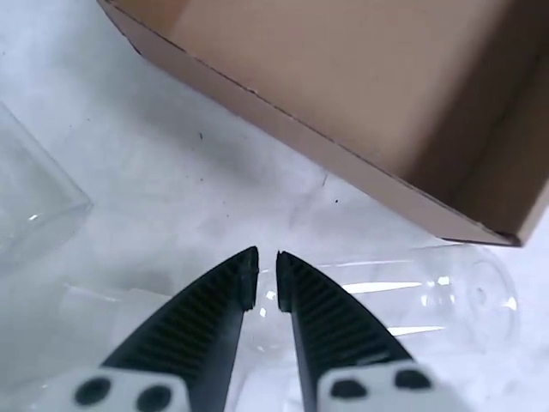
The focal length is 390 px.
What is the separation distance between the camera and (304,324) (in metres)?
0.098

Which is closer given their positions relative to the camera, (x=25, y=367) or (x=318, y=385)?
(x=318, y=385)

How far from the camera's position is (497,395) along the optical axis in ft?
0.564

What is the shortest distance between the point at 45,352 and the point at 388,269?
0.502 feet

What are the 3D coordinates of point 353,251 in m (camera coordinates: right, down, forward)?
(0.032, 0.020, 0.174)

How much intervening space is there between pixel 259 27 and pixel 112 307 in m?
0.137

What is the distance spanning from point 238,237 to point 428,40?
122mm

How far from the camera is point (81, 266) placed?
0.166 m

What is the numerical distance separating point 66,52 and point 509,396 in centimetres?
24.3

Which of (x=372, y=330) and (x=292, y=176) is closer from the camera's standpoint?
(x=372, y=330)

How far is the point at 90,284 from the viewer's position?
0.167 m

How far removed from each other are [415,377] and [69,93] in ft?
0.541

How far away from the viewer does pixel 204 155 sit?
17.0cm

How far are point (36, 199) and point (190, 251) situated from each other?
2.67 inches

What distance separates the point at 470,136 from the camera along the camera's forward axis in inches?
6.94

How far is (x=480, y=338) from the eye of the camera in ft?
0.572

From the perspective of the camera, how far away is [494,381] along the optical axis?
0.567ft

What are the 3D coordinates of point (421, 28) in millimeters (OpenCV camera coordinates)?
(62, -79, 172)

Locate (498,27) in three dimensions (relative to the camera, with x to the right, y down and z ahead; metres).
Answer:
(0.099, -0.082, 0.177)

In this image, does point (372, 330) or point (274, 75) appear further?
point (274, 75)

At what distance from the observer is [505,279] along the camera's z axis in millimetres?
175
